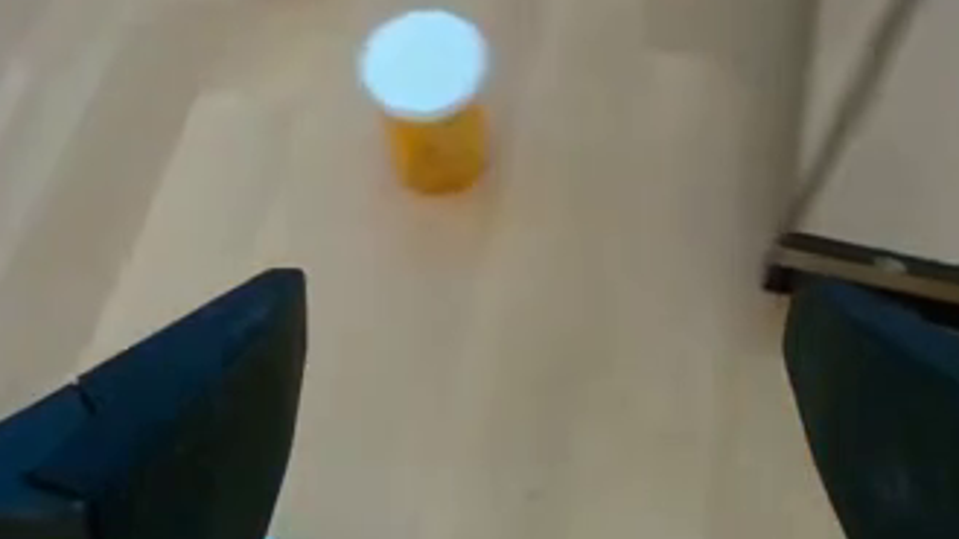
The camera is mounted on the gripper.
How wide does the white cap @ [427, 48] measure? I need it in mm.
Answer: I'd estimate 45 millimeters.
